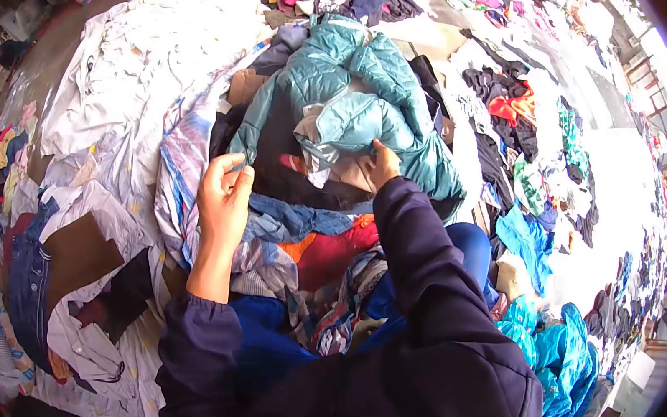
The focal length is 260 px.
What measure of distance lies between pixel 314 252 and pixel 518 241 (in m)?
0.908

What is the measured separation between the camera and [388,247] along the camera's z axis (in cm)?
45.4

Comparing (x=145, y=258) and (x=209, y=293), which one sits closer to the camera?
(x=209, y=293)

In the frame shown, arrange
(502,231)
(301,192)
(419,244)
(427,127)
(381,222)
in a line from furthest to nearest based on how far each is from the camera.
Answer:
1. (502,231)
2. (301,192)
3. (427,127)
4. (381,222)
5. (419,244)

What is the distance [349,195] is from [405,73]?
442 mm

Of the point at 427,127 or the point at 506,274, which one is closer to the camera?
the point at 427,127

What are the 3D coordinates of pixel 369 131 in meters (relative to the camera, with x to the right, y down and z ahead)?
(0.093, -0.191, 0.616)

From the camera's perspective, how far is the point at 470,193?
928mm

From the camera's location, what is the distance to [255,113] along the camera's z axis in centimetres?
69.3

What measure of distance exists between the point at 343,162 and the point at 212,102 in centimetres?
51.3

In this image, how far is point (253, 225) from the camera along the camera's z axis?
0.725m

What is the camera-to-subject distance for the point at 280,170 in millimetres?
746

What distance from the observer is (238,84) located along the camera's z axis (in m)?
0.842

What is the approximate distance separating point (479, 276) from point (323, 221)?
51.6 centimetres

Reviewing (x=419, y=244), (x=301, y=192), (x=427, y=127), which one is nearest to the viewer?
(x=419, y=244)

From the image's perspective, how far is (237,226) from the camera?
31.3cm

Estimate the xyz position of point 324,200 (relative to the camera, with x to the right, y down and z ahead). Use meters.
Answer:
(-0.029, -0.024, 0.795)

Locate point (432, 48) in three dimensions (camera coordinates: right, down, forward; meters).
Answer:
(0.557, -0.856, 1.119)

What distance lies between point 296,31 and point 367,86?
18.39 inches

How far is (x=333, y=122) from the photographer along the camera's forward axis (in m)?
0.547

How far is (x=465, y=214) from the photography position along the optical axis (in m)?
0.959

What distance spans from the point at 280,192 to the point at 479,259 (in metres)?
0.578
